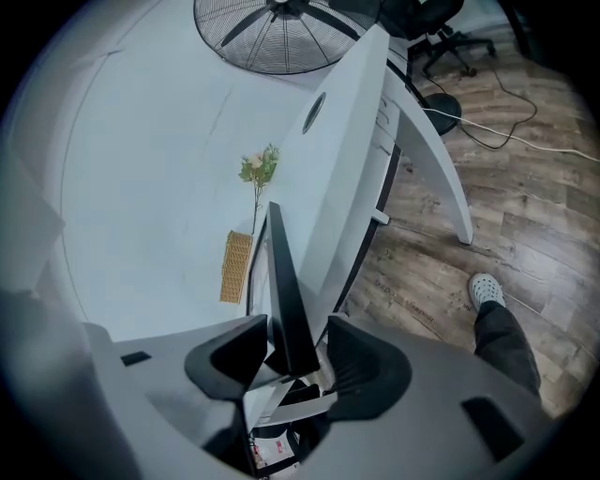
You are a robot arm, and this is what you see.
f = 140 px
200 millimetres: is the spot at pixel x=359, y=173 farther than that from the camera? no
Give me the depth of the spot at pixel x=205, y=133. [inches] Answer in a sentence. The distance from the camera to the spot at pixel x=205, y=133 is 17.3 inches.
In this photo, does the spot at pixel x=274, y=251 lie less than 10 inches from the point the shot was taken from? yes
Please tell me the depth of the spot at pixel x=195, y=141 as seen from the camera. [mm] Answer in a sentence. Along the camera's viewing axis, the spot at pixel x=195, y=141 is 435 millimetres out.
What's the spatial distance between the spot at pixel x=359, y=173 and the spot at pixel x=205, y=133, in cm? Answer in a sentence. As the crow flies, the spot at pixel x=359, y=173 to the spot at pixel x=205, y=133 is 69.9 centimetres.
